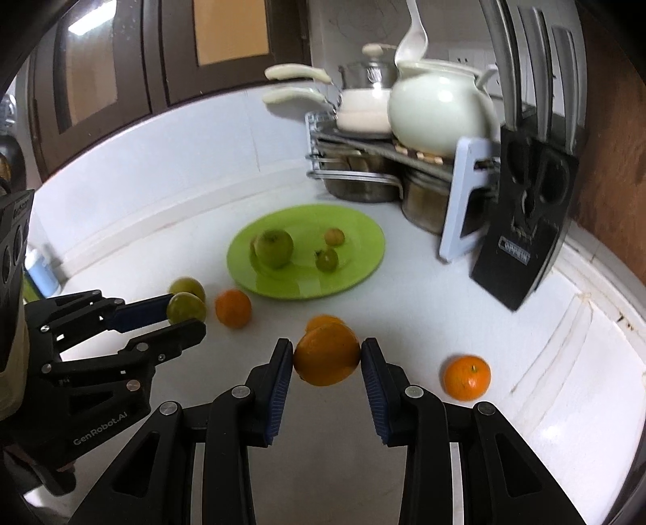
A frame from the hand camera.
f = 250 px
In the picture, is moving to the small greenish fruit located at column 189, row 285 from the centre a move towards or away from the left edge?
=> towards
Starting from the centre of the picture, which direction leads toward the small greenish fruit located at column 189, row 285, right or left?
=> left
